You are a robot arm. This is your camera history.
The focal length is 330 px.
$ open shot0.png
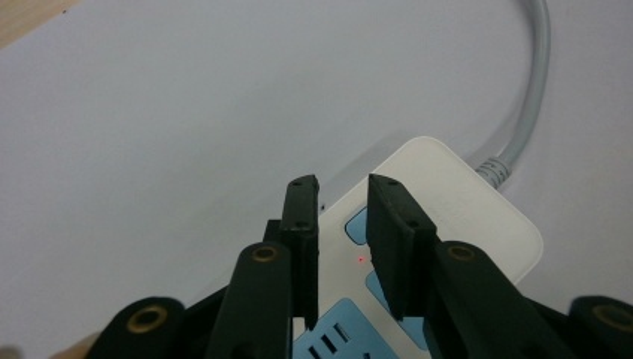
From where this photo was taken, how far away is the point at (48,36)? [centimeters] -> 23.6 cm
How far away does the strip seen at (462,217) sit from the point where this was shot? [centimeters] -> 13.3 cm
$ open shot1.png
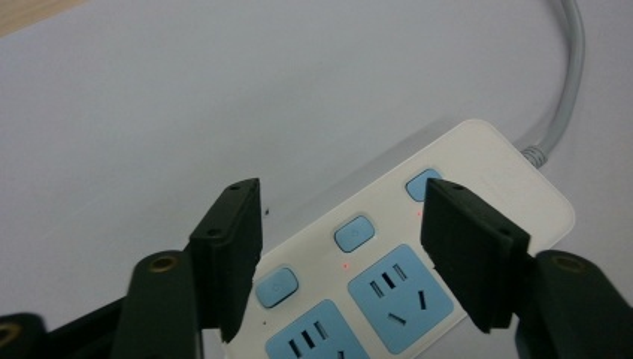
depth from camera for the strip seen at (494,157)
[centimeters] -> 16.0 cm
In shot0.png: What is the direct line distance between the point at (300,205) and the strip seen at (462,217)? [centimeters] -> 7.9 cm
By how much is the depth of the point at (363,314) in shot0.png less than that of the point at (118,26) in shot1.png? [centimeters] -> 11.9 cm
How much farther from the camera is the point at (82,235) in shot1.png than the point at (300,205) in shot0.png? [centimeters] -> 9.9 cm
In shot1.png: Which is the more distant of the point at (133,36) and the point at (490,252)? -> the point at (133,36)
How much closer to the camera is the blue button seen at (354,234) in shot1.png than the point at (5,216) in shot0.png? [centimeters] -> 4.0 cm
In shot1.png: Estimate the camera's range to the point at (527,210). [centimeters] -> 15.0 cm
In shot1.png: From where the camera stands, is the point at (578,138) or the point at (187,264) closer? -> the point at (187,264)
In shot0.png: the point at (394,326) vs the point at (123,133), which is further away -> the point at (123,133)
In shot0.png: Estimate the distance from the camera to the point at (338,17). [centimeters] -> 21.3 cm
